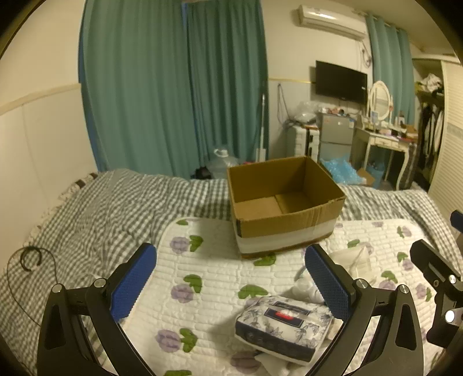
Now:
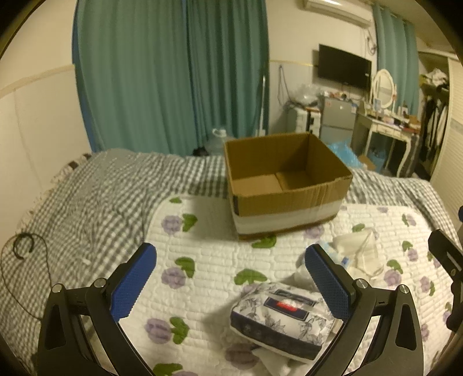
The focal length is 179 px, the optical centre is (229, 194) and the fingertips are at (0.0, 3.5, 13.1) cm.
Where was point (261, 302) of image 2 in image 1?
[262, 312]
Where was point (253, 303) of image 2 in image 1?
[255, 314]
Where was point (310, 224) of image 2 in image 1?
[307, 242]
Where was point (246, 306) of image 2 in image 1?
[249, 316]
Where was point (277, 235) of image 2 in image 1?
[276, 254]
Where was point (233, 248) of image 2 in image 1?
[237, 266]
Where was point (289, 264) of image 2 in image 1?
[287, 279]
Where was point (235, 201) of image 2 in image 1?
[237, 224]
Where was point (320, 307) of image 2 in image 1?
[314, 316]
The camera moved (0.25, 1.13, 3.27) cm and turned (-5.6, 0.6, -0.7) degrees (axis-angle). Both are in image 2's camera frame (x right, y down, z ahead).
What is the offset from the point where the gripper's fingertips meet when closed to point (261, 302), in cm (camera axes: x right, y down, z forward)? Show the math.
Same point in image 1: (262, 312)
Lens distortion: too large to triangulate
Depth by eye ≈ 17.6 cm
Right of the camera ≈ 3.6 cm
Down from the camera ≈ 12.3 cm
Offset = (right, down, depth) - fingertips = (3.6, 12.3, 17.6) - (0.0, 3.5, 13.1) = (3.6, 8.8, 4.5) cm
Is that point where the fingertips would close? no
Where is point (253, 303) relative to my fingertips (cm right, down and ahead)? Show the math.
Same point in image 1: (255, 314)
Lens distortion: too large to triangulate
Depth by eye ≈ 17.6 cm
Right of the camera ≈ 2.7 cm
Down from the camera ≈ 12.5 cm
Offset = (right, down, depth) - fingertips = (2.7, 12.5, 17.6) - (0.0, 3.5, 13.1) = (2.7, 9.0, 4.5) cm
Is that point where the fingertips would close? no
